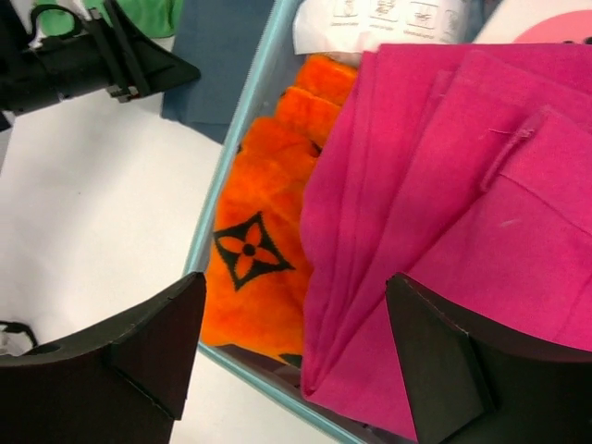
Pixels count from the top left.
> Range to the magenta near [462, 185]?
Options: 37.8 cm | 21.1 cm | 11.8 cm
21.1 cm
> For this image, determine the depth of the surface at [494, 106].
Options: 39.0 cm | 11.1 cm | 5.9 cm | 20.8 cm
20.8 cm
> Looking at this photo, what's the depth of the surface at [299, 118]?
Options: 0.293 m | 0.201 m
0.293 m
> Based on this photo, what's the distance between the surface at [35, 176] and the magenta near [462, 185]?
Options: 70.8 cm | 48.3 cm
70.8 cm
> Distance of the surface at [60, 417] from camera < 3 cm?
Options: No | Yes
No
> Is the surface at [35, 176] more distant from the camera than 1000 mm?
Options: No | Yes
No
